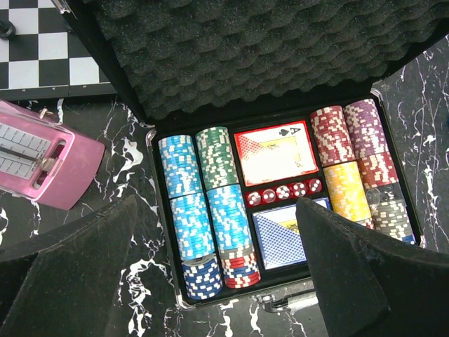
sideways move needed to align with the case at pixel (285,287), in centimeters? Round it. Leave out the unit. Positive means right.
+8
